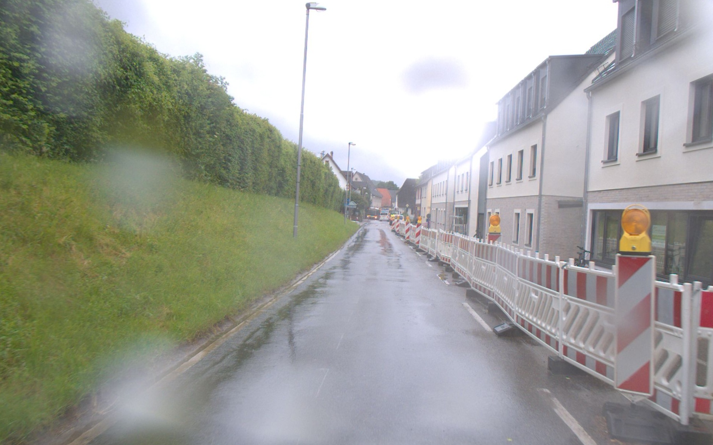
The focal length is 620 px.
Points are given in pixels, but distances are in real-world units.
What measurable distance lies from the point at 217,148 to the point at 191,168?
107 inches

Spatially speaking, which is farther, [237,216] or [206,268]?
[237,216]

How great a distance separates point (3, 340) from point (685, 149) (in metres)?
13.6

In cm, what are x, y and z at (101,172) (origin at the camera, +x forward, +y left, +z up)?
(1102, 448, 84)

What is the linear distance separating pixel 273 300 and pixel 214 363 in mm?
3704

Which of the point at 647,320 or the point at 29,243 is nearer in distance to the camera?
the point at 647,320

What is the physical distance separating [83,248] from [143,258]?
2.83ft

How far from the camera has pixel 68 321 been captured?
569 centimetres

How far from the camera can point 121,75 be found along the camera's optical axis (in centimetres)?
1372

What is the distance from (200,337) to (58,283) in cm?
175

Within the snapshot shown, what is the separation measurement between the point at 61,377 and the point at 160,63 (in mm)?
13147

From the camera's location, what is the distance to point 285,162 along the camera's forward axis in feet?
124

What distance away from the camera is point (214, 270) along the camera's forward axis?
1053 centimetres

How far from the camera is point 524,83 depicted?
31.1 metres

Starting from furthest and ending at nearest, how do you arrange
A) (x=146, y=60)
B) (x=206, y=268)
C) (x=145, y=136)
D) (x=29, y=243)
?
(x=145, y=136) → (x=146, y=60) → (x=206, y=268) → (x=29, y=243)

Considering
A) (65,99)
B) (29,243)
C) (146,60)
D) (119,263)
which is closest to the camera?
(29,243)

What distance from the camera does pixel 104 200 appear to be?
929cm

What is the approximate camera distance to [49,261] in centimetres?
656

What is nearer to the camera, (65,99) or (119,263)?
(119,263)

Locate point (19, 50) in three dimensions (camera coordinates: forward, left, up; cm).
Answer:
(1008, 542, 263)

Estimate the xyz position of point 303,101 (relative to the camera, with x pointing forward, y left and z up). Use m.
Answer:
(21.44, 1.83, 3.96)

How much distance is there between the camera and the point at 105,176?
10.6 metres

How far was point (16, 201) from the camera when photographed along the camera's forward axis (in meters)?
6.98
